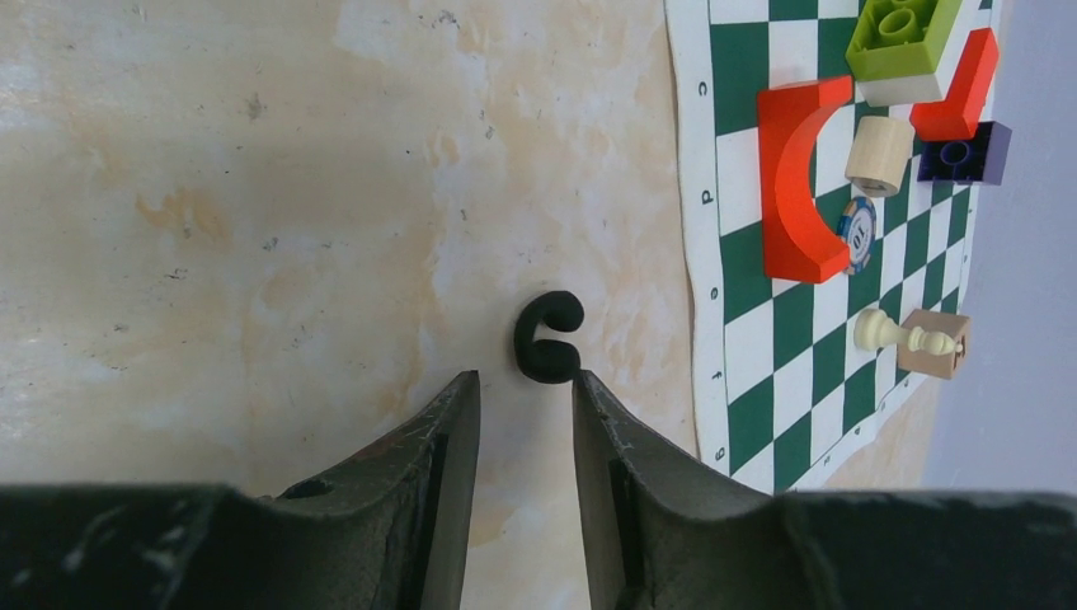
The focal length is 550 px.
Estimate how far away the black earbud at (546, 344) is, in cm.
15.9
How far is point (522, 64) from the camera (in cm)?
14.4
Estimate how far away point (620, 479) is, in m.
0.081
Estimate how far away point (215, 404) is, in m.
0.114
